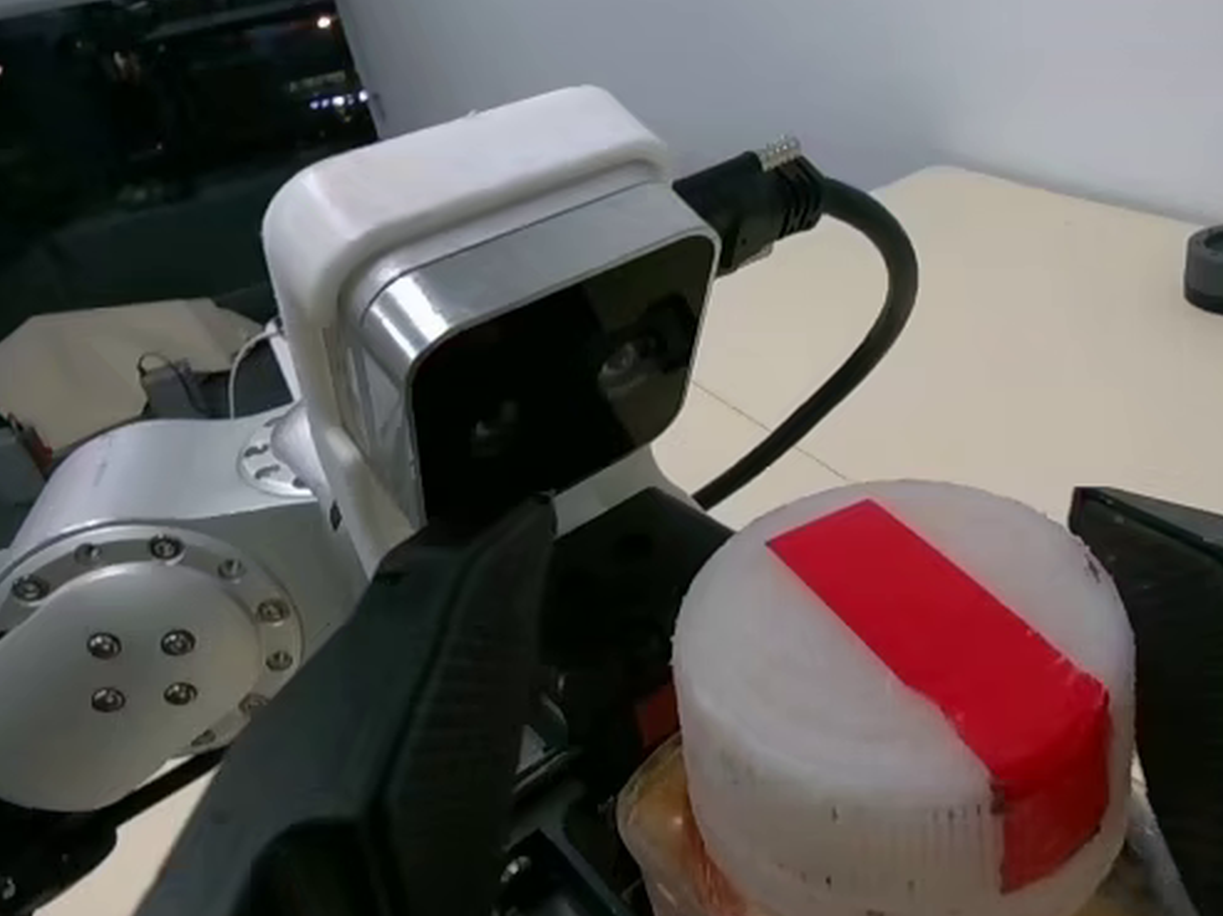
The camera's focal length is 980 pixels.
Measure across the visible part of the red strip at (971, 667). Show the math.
Real size ~ 3.6 cm
Edges: (858, 502), (1088, 837)
Size in the image = sqrt((1088 - 858)**2 + (837 - 502)**2) = 406 px
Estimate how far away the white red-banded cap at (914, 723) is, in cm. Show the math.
Real size ~ 3.8 cm
Edges: (683, 723), (1129, 723)
Size in the image = 1129 - 683 = 446 px
Distance = focal length * real size / size in the image = 980 * 3.8 / 446 = 8.3 cm
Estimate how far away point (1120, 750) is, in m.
0.079
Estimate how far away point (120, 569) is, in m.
0.185
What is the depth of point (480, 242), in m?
0.113
